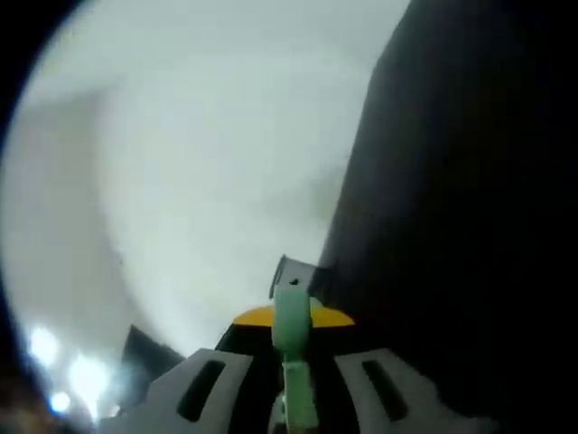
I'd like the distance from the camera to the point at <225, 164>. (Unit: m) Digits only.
0.616
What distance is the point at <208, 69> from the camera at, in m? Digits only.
0.471
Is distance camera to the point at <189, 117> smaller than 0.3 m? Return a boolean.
false
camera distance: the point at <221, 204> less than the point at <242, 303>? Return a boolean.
true
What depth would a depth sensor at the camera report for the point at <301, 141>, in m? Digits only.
0.543
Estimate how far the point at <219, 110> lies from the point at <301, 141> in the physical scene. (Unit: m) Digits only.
0.301
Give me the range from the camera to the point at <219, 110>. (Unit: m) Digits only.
0.538
